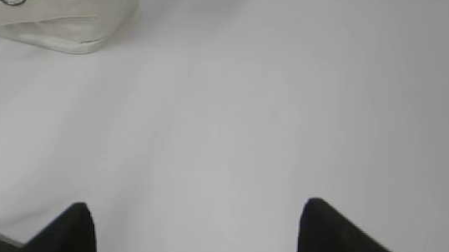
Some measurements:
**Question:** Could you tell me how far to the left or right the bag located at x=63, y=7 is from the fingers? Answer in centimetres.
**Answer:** Left by 13cm.

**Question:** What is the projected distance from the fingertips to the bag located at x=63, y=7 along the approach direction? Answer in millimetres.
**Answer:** About 357mm.

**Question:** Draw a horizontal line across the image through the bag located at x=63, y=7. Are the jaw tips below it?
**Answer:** Yes.

